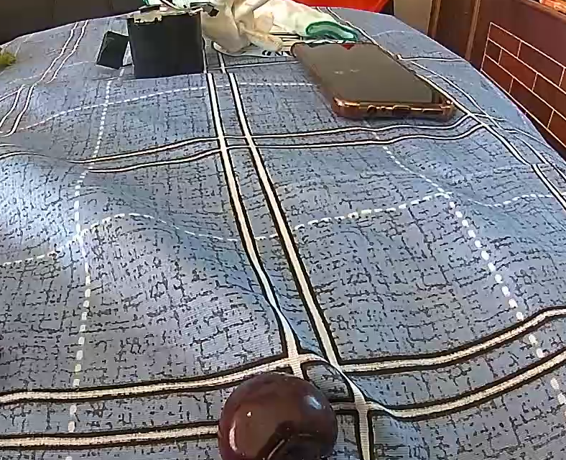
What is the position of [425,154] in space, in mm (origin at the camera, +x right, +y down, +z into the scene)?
(74, -43, 223)

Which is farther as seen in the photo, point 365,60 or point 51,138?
point 365,60

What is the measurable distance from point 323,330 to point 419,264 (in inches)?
1.89

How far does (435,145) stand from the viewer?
0.763ft

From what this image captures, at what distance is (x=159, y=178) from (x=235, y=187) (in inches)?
1.56

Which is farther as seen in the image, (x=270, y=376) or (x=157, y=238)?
(x=157, y=238)

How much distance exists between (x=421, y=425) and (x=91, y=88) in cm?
29.9

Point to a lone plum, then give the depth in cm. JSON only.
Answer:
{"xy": [276, 429], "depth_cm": 9.4}

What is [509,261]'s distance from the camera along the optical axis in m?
0.150

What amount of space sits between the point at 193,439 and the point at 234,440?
0.021m

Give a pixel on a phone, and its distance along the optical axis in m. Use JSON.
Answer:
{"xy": [370, 80], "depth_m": 0.289}

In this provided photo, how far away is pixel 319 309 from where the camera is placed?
0.463ft

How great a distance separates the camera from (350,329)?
135mm

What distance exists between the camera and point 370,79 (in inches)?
11.40

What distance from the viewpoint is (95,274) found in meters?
0.154

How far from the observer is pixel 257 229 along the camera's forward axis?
178 mm

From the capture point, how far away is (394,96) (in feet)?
0.867

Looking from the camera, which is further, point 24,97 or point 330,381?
point 24,97

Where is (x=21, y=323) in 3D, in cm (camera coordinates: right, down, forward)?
(-9.5, 2.9, 13.8)

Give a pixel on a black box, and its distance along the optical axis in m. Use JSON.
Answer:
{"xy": [166, 42], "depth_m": 0.310}
